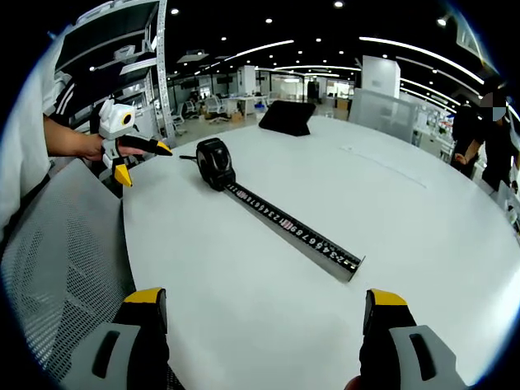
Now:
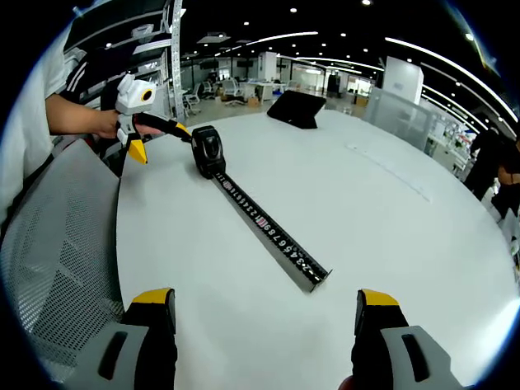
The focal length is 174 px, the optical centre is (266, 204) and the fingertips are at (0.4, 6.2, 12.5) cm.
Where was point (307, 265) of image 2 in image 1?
[341, 256]
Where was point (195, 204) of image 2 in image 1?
[209, 216]
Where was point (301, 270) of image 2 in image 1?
[336, 262]
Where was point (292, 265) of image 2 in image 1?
[327, 259]
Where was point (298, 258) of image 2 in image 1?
[331, 252]
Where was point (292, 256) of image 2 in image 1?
[324, 251]
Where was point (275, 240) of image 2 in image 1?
[305, 239]
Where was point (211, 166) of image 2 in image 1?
[221, 177]
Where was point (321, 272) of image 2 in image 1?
[354, 260]
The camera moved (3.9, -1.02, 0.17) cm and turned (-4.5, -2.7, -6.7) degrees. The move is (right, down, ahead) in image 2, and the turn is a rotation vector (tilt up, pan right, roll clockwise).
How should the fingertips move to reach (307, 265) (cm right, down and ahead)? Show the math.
Same point in image 1: (341, 256)
Lens distortion: too large to triangulate
Depth ≈ 16.9 cm
Right of the camera ≈ 4.2 cm
Down from the camera ≈ 6.3 cm
From the fingertips = (right, down, depth) - fingertips = (4.2, 6.3, 16.9) - (0.4, 6.2, 12.5) = (3.8, 0.1, 4.4) cm
Is that point where the fingertips would close? no
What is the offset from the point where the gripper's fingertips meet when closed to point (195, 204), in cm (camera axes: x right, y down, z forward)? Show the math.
Same point in image 1: (209, 216)
Lens distortion: too large to triangulate
Depth ≈ 24.3 cm
Right of the camera ≈ -10.5 cm
Down from the camera ≈ 0.0 cm
From the fingertips = (right, down, depth) - fingertips = (-10.5, 0.0, 24.3) - (0.4, 6.2, 12.5) = (-10.9, -6.2, 11.8) cm
Is that point where the fingertips would close? no
